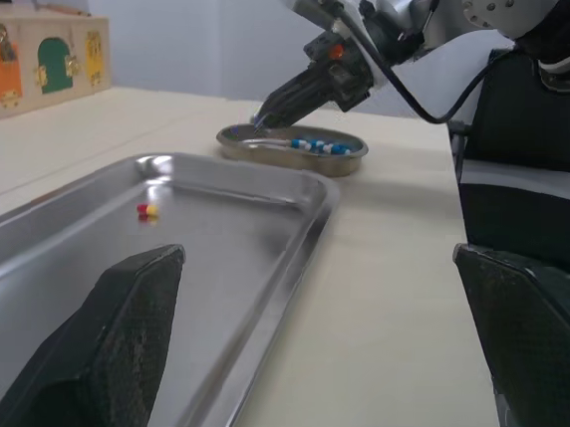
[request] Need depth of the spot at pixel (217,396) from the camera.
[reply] Close to 16.6 cm.
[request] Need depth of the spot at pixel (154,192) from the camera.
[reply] Close to 36.9 cm.
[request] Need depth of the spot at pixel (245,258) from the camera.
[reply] Close to 27.3 cm.
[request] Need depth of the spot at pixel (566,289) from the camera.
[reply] Close to 6.8 cm.
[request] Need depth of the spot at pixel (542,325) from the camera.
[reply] Close to 6.8 cm.
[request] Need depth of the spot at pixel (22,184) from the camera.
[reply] Close to 37.1 cm.
